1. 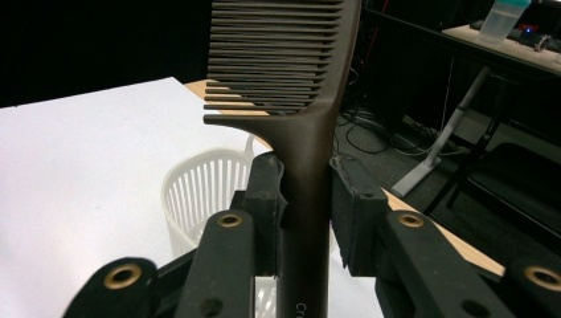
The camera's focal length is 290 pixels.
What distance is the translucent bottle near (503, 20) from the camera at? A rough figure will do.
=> 86 cm
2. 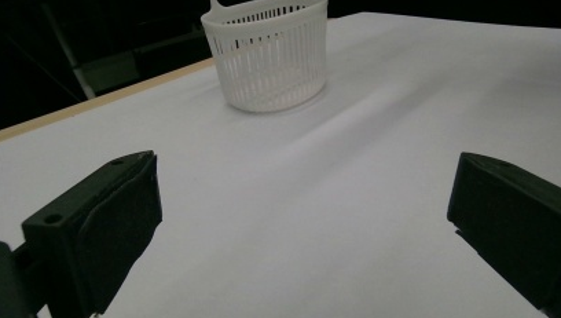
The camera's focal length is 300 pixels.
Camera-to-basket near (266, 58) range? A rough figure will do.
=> 29 cm
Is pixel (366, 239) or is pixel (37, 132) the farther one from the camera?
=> Pixel (37, 132)
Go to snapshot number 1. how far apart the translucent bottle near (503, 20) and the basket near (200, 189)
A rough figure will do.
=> 105 cm
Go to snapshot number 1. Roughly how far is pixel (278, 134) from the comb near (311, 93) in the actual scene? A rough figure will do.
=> 2 cm
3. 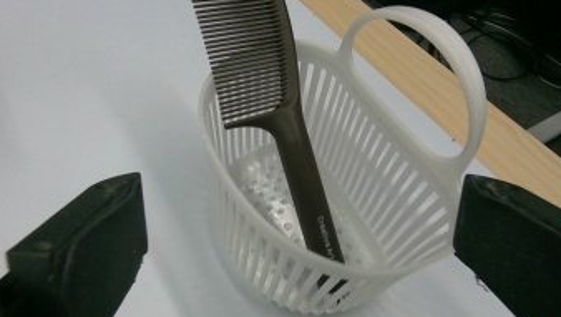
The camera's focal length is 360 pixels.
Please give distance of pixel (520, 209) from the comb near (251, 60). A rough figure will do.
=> 11 cm
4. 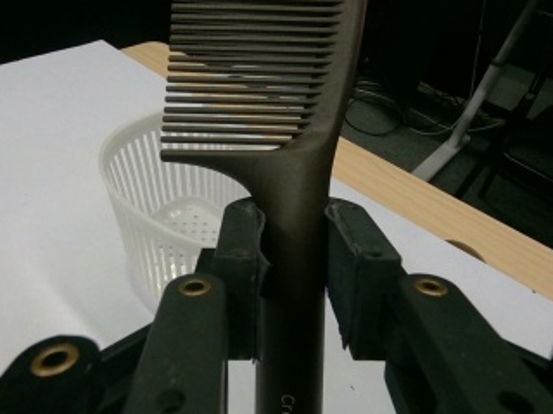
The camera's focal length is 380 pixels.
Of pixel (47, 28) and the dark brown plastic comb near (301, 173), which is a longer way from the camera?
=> Pixel (47, 28)
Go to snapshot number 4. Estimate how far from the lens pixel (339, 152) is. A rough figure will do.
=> 44 cm
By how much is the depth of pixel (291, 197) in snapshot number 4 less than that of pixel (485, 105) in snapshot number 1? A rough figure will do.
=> 121 cm
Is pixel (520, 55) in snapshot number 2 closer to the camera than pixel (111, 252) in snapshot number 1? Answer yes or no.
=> No
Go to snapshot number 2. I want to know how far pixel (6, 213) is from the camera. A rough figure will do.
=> 23 cm
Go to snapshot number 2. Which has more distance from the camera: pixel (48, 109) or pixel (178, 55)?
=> Pixel (48, 109)
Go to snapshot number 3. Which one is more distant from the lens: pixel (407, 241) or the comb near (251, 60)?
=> Pixel (407, 241)
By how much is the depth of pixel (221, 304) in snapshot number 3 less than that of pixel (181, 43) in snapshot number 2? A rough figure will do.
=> 119 cm
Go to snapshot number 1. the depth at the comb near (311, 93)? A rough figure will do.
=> 10 cm
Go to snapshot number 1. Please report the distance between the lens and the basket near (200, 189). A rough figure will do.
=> 27 cm
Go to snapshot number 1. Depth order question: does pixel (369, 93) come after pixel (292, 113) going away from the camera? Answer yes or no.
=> Yes
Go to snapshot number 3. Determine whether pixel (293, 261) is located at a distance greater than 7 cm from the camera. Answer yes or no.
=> Yes
